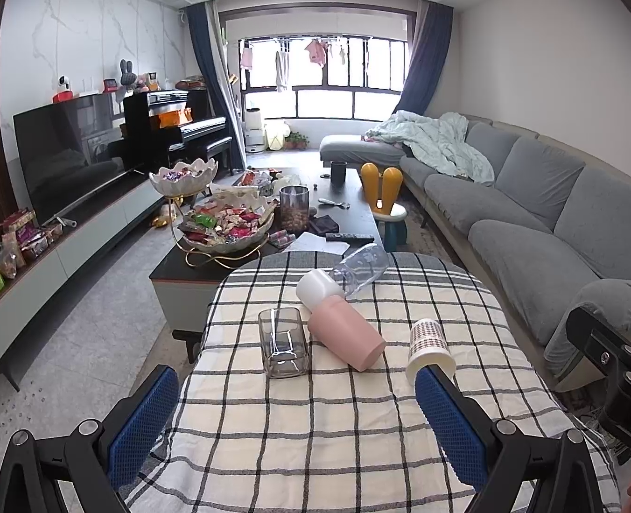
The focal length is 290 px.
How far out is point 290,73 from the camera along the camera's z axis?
155.65 inches

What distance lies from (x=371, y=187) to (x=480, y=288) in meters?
1.001

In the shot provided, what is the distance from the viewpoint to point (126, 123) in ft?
6.149

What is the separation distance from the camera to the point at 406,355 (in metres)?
0.421

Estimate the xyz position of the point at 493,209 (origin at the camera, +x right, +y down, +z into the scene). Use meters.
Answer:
(0.922, -0.263, 1.275)

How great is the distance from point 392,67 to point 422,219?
131.27 inches

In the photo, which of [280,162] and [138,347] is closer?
[138,347]

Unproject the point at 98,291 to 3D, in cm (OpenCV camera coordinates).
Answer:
(-124.0, 17.2, 129.5)

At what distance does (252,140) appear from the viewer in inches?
176.35

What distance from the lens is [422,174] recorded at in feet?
6.173

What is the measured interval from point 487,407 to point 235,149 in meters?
3.422

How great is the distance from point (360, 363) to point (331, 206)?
2.948 ft

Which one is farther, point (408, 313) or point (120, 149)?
point (120, 149)

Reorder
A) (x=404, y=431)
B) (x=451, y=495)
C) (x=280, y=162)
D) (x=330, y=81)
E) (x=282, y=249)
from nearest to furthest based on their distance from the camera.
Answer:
(x=451, y=495) → (x=404, y=431) → (x=282, y=249) → (x=280, y=162) → (x=330, y=81)

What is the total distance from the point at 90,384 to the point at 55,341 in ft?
1.453

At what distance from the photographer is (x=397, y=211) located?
157.5cm

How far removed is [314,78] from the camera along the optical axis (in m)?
4.047

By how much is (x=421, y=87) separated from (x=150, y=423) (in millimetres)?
3647

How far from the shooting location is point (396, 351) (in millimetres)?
428

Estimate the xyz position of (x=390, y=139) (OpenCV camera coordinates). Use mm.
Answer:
(725, -1128, 2524)

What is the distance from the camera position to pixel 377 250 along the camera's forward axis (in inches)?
21.94

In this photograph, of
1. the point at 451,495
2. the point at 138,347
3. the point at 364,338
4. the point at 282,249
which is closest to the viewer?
the point at 451,495

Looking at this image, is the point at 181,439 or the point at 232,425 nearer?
the point at 181,439
